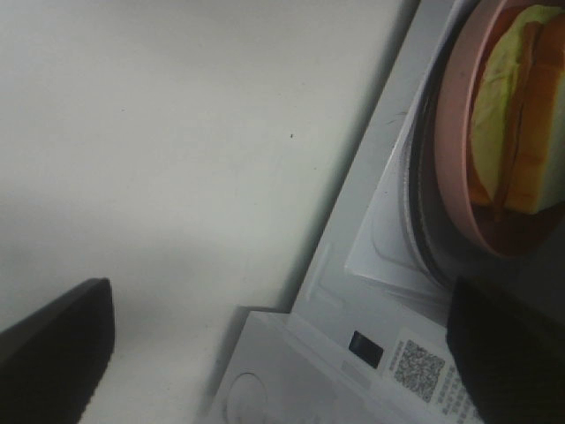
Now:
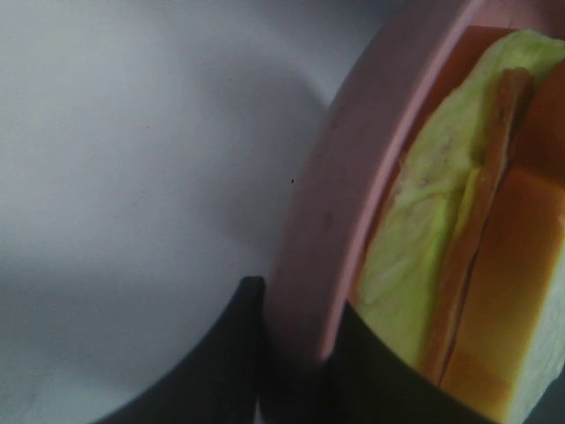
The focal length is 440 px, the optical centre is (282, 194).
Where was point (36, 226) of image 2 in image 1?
[38, 233]
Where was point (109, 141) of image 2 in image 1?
[88, 143]
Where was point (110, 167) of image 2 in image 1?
[96, 167]
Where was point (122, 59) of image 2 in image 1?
[81, 61]
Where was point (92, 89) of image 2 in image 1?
[58, 97]
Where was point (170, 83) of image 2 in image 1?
[137, 74]
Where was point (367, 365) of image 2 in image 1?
on the gripper
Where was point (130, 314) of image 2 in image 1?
[150, 298]
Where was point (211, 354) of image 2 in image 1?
on the gripper
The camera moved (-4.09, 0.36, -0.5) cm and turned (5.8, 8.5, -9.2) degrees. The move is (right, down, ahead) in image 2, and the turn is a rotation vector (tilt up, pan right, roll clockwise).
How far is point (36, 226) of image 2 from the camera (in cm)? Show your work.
In image 1: (38, 233)
Lens distortion: small
Without the rotation = (38, 233) rotated by (-5.8, -8.5, 9.2) degrees = (-66, 235)
Shift in x = -66 − 36 = -102 px
Pixels from centre = -66 − 282 = -348 px
Depth = (focal length × move right − pixels from centre × move ahead) ÷ shift = (440 × (-4.09) − (-348) × (-0.5)) ÷ (-102) = (-1799.6 − 174) ÷ (-102) = -1973.6 ÷ (-102) = 19.3 cm
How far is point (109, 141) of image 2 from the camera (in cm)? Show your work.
In image 1: (88, 143)
Lens distortion: small
Without the rotation = (88, 143) rotated by (-5.8, -8.5, 9.2) degrees = (15, 148)
Shift in x = 15 − 109 = -94 px
Pixels from centre = 15 − 282 = -267 px
Depth = (focal length × move right − pixels from centre × move ahead) ÷ shift = (440 × (-4.09) − (-267) × (-0.5)) ÷ (-94) = (-1799.6 − 133.5) ÷ (-94) = -1933.1 ÷ (-94) = 20.6 cm
